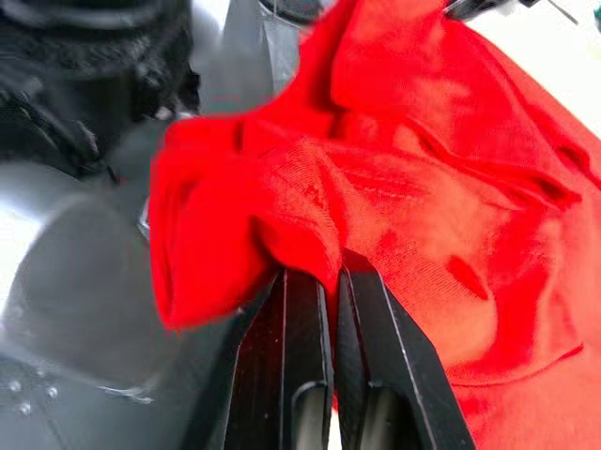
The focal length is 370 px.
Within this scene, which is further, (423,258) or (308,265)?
(423,258)

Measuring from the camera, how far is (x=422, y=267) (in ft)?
0.349

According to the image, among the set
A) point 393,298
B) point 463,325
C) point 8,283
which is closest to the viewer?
point 393,298

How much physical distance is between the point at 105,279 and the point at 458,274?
0.603 ft

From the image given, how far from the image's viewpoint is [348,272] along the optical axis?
76mm

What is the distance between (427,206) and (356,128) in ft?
0.119

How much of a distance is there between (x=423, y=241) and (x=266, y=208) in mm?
56

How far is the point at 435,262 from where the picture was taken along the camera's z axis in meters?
0.109

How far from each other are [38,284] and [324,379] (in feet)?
0.566

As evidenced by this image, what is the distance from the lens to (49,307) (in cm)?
18.2

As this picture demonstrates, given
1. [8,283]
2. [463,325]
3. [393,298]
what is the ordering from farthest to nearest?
1. [8,283]
2. [463,325]
3. [393,298]

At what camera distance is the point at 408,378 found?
6.0 centimetres

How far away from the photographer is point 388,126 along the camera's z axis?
12.9cm

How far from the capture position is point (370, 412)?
0.198 feet

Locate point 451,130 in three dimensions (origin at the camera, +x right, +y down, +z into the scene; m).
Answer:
(0.053, -0.033, 0.132)

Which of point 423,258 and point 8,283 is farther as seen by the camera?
point 8,283

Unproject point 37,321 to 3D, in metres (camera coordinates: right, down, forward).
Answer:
(-0.131, 0.049, 0.180)

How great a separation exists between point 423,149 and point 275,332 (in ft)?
0.305

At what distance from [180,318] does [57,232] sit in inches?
4.87

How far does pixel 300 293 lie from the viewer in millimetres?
70

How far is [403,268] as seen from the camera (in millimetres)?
104

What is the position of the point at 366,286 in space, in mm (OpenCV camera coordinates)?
(13, 13, 73)

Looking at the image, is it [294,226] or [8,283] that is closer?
[294,226]
